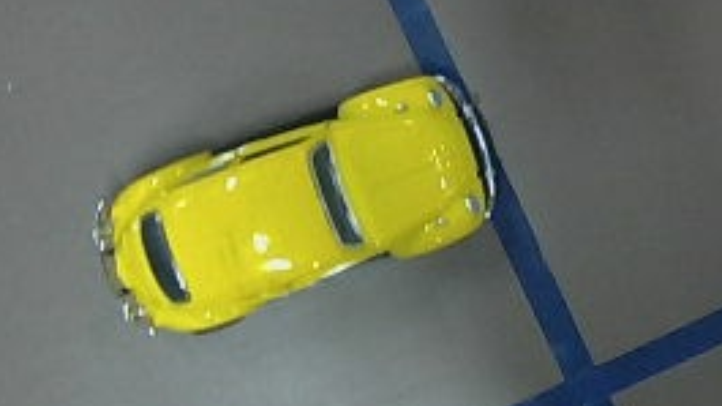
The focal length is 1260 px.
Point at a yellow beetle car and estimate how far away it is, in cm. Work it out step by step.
Location: (224, 232)
Endpoints: (108, 274), (486, 140)
Apparent size = sqrt((486 - 108)**2 + (274 - 140)**2) = 401 px
Real size ~ 11.1 cm
Depth = focal length * real size / apparent size = 1260 * 11.1 / 401 = 34.9 cm
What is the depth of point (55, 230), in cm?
35.4
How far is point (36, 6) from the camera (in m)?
0.348
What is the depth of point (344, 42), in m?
0.349
